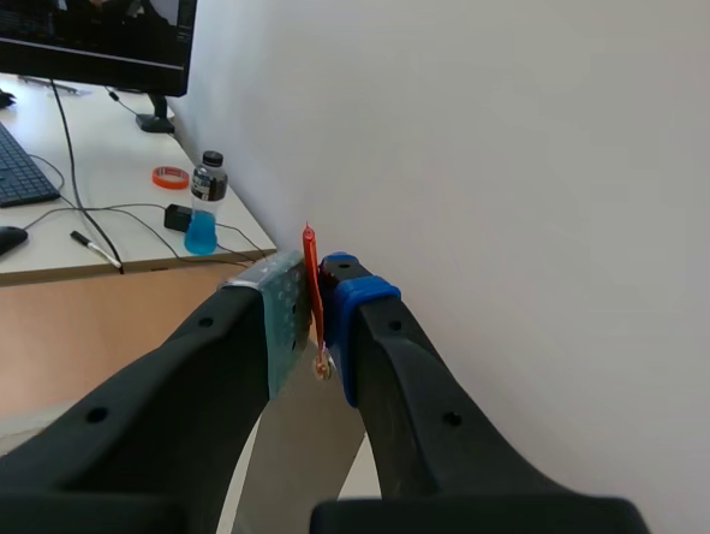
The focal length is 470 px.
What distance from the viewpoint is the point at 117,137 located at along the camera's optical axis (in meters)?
1.351

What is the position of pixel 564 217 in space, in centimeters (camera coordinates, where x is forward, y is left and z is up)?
(57.6, -25.9, 6.2)

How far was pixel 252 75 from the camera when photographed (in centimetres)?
115.7

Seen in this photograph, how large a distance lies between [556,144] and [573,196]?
6.7 cm

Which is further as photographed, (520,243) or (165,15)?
(165,15)

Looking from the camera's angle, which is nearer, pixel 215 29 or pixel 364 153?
pixel 364 153

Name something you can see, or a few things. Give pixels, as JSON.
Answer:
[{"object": "orange handle", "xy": [310, 256]}]

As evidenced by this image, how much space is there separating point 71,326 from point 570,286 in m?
0.765

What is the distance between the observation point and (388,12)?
2.520 feet

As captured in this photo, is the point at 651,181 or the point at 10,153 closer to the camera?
the point at 651,181

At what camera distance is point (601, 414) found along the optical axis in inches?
22.24

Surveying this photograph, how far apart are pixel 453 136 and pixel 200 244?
1.965 ft

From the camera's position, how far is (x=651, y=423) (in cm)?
52.1

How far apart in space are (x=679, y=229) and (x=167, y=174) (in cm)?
114.5

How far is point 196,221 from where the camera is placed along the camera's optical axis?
3.299 ft

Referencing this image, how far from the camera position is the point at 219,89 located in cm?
131.3

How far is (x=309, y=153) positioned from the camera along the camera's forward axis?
99.7 cm

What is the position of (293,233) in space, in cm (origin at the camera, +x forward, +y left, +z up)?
(108.4, 14.0, 7.6)
